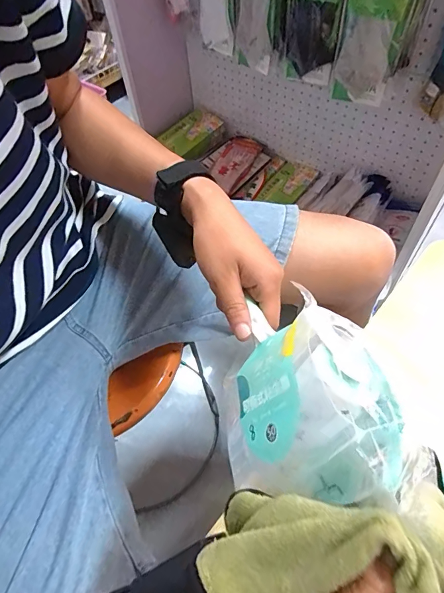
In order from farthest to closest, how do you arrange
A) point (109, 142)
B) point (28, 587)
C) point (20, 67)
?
point (109, 142) → point (28, 587) → point (20, 67)

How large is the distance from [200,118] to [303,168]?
1.267 feet

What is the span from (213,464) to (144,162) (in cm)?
75.6

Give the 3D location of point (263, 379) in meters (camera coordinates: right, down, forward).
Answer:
(0.029, 0.056, 0.264)

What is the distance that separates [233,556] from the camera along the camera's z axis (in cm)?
21.5

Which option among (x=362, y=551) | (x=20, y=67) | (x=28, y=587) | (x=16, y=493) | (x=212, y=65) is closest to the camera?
(x=362, y=551)

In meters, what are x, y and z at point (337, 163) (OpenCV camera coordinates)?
(0.325, -0.375, 1.018)

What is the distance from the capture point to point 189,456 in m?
0.919

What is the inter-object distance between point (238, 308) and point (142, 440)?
722 millimetres

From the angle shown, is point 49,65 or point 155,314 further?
point 155,314

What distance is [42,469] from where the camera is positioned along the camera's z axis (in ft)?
1.195

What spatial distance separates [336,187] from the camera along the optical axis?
0.967 metres

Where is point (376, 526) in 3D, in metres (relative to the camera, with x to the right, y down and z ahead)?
(0.072, 0.106, 0.185)

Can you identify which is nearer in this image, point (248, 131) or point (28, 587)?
point (28, 587)

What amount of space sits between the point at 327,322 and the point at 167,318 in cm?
26.9

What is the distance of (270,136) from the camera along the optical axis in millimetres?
1108

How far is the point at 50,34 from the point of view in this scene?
269mm

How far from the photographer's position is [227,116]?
1150 millimetres

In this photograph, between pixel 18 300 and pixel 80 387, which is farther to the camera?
pixel 80 387

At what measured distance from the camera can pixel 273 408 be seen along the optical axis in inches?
9.85

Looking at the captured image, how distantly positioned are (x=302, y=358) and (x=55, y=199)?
0.278 m

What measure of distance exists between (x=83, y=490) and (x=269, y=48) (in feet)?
2.828

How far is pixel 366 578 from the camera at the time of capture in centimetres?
19.2
